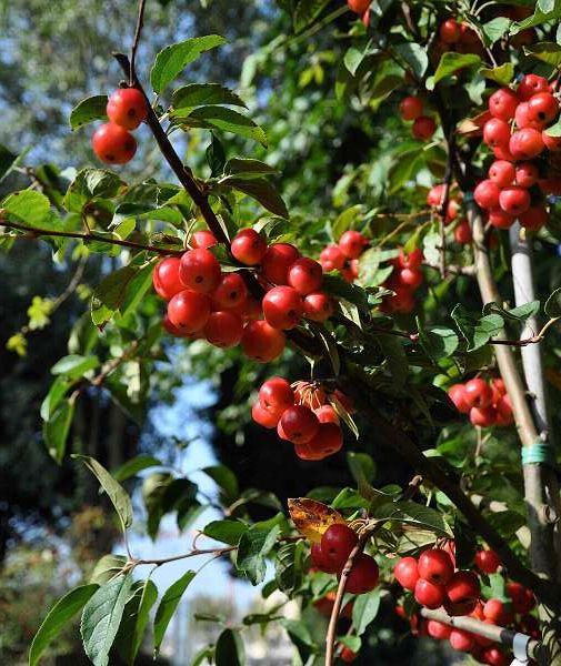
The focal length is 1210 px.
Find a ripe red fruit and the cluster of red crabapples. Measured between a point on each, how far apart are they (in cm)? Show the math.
Ripe red fruit: at (113, 144), depth ≈ 66.9 cm
Cluster of red crabapples: at (231, 298), depth ≈ 64.3 cm
Difference across the image ≈ 10.8 cm
Depth difference = 66.9 - 64.3 = 2.6 cm
Distance = √(difference across the image² + depth difference²) = √(10.8² + 2.6²) = 11.1 cm
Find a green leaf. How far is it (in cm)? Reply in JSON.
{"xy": [169, 606], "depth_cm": 79.2}
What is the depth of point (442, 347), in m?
0.68
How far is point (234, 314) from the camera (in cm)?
66.3
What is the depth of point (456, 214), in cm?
98.5
